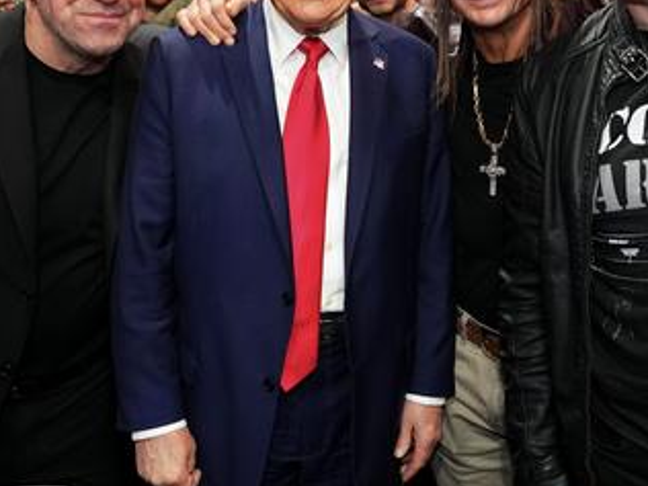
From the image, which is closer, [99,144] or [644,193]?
[644,193]

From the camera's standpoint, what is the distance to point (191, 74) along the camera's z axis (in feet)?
5.90

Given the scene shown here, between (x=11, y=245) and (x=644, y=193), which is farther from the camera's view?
(x=11, y=245)

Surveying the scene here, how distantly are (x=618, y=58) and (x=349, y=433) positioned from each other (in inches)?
38.3

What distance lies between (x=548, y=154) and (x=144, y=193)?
821mm

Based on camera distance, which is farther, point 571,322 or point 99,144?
point 99,144

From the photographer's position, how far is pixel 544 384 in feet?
5.62

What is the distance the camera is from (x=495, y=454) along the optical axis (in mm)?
2153

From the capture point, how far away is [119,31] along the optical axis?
190 centimetres

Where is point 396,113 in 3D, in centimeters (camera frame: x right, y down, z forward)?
(16, -29, 189)

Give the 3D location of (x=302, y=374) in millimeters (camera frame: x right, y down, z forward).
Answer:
(-46, 282, 1861)

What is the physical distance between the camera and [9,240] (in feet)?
6.19

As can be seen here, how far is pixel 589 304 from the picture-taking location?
1.62m

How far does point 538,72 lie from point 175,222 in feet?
2.67

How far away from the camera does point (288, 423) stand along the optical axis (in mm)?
1889

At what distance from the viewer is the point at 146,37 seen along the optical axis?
7.25 ft

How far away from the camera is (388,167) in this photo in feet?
6.10

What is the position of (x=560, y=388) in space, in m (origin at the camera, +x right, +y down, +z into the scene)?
(0.46, 0.28, 1.66)

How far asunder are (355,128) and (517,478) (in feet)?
2.70

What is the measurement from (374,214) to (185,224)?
1.32 feet

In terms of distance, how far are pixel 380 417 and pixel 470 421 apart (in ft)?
1.04
